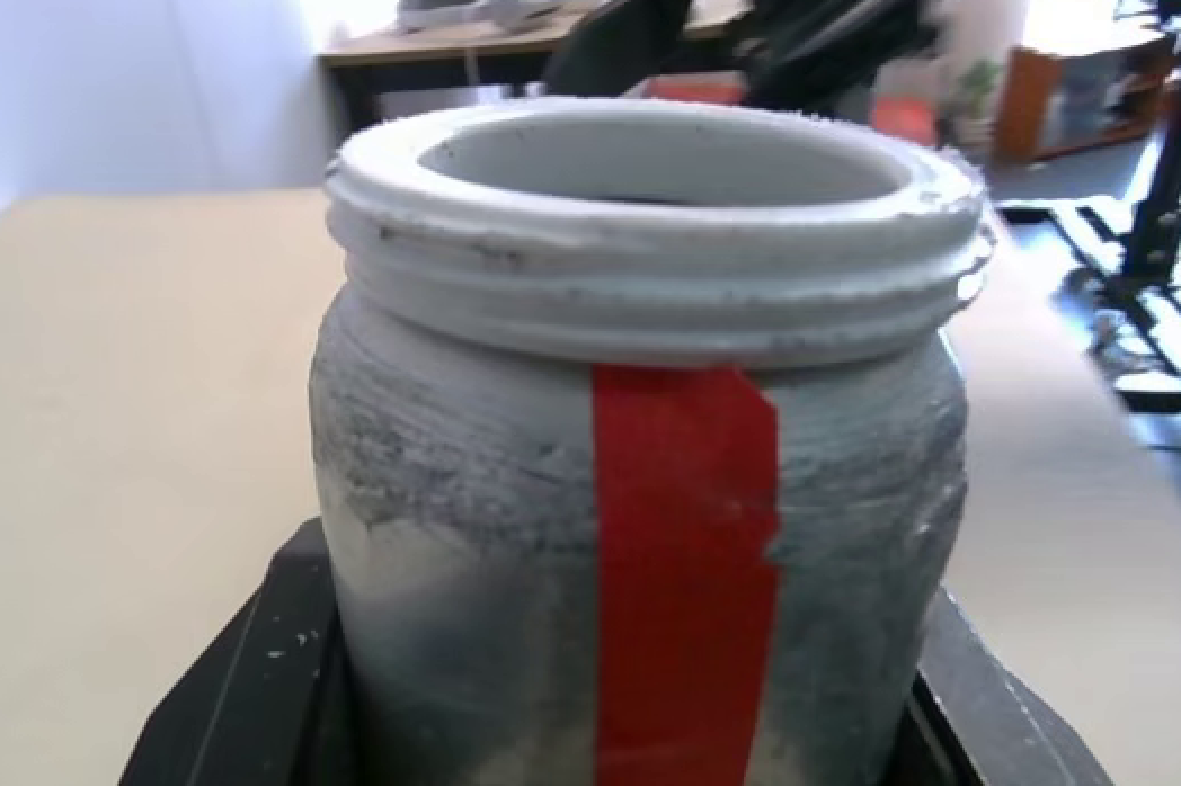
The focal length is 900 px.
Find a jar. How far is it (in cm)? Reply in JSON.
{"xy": [638, 408], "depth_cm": 5.2}
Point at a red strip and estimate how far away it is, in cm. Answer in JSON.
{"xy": [684, 438], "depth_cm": 5.2}
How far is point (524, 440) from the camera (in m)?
0.053
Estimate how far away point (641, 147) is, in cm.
7.2
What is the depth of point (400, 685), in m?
0.062
